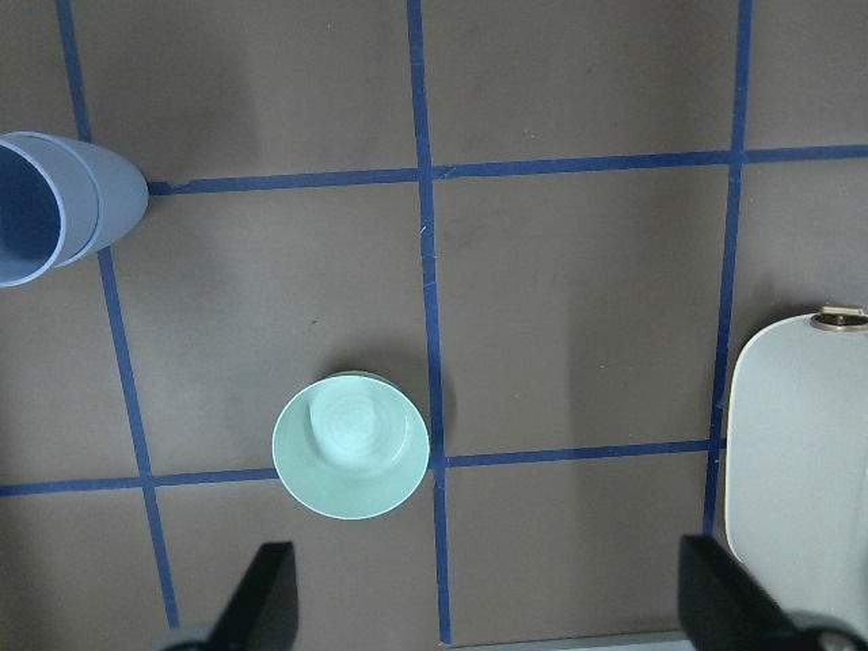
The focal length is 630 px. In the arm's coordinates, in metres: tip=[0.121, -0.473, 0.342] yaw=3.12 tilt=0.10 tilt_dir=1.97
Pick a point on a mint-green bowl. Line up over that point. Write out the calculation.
Mint-green bowl: at (350, 446)
Spot straight below the gripper: (435, 316)
Offset right in the image ~ -0.074 m
Offset up in the image ~ -0.109 m
Image right, in the arm's axes = (cos(yaw), sin(yaw)) = (cos(3.12), sin(3.12)) = (-1.000, 0.022)
Image up, in the arm's axes = (-sin(yaw), cos(yaw)) = (-0.022, -1.000)
Move = offset right * image right + offset up * image up = -0.074 * (-1.000, 0.022) + (-0.109) * (-0.022, -1.000) = (0.076, 0.107) m
Target = tip + move = (0.121, -0.473) + (0.076, 0.107) = (0.197, -0.366) m
Length of the move = sqrt(0.076**2 + 0.107**2) = 0.131 m
Lined up already (within 0.02 m)? 0.131 >= 0.02, so no
